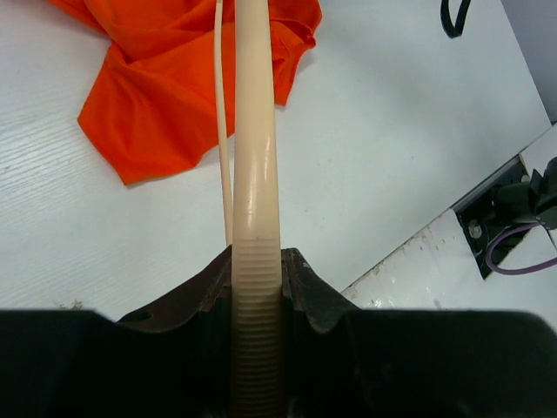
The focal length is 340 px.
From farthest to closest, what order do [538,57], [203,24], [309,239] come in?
[538,57] → [309,239] → [203,24]

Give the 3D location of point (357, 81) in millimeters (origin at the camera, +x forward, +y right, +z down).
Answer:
(451, 110, -177)

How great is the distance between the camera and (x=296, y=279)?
0.327ft

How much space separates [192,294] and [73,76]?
311 mm

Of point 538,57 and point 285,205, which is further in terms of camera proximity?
point 538,57

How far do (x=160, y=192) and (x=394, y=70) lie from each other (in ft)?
1.213

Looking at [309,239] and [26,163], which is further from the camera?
[309,239]

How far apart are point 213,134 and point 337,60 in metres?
0.218

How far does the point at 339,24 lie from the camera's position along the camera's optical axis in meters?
0.448

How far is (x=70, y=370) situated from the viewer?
3.0 cm

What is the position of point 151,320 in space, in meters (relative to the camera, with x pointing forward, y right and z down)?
(0.068, -0.025, 0.021)

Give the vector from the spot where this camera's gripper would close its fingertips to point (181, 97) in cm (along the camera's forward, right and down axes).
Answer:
(15.4, -7.8, -12.2)

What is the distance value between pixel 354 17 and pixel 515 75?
14.27 inches

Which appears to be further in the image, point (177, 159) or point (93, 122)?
point (177, 159)

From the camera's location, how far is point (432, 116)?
1.658 feet

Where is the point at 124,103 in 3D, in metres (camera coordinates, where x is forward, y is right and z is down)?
(0.317, -0.141, -0.104)

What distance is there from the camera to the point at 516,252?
56.0cm

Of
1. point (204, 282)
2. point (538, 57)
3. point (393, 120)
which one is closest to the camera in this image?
point (204, 282)

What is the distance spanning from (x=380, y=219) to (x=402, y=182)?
6.6 centimetres

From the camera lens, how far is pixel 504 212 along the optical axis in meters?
0.517

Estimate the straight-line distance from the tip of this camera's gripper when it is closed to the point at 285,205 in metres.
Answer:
0.240

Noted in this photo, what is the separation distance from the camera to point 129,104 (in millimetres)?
320

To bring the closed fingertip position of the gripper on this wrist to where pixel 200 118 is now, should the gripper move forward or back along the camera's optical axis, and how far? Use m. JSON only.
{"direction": "forward", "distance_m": 0.168}

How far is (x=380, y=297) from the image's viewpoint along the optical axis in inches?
16.93

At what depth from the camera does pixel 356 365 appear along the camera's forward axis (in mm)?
30

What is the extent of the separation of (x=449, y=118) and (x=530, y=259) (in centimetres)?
28.5

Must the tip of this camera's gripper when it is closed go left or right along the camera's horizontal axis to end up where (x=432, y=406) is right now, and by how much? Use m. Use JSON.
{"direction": "right", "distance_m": 0.019}
